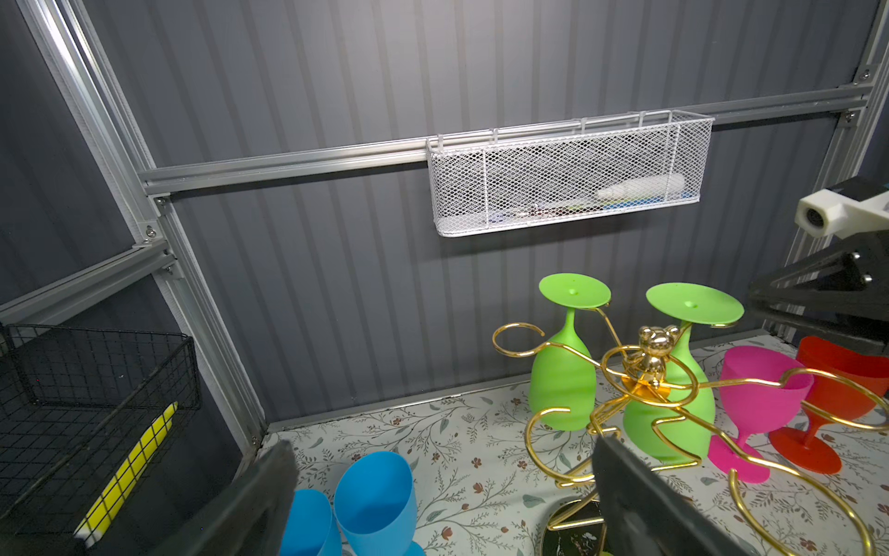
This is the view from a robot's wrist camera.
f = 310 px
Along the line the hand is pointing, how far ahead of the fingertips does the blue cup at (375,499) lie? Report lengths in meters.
The forward distance from the fingertips along the approach axis to the blue cup at (375,499) is 0.164 meters.
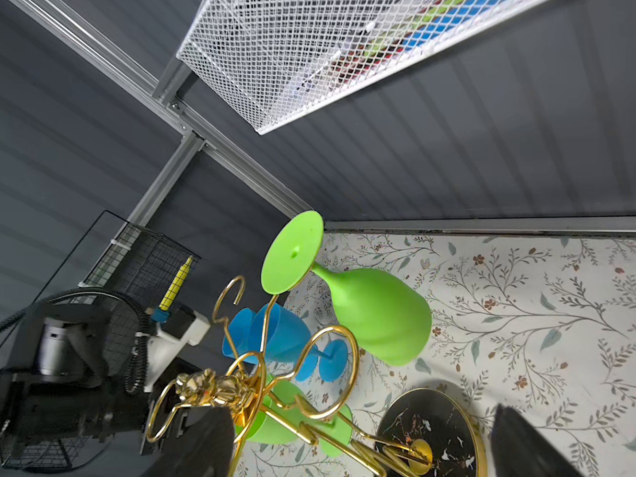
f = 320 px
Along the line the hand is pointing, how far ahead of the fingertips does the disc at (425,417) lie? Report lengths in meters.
The forward distance from the fingertips along the approach axis to the disc at (425,417) is 0.221 meters.
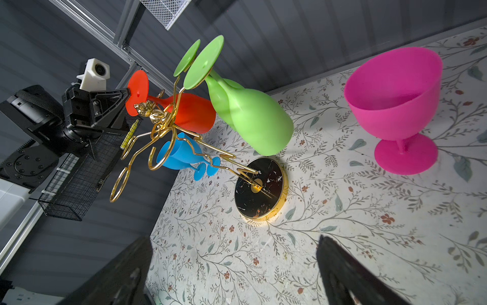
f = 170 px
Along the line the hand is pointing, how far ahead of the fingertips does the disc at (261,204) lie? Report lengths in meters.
The forward distance from the fingertips along the approach axis to the disc at (261,204) is 0.243 meters.
